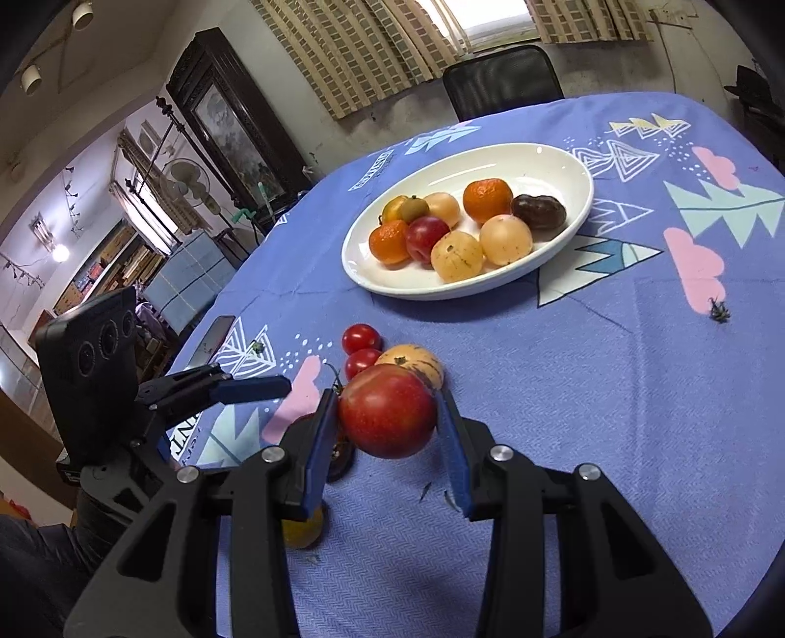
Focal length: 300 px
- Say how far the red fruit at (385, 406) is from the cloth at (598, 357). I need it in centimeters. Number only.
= 12.5
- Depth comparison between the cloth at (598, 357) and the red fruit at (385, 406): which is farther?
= cloth
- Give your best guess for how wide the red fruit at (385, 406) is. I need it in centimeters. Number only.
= 3.8
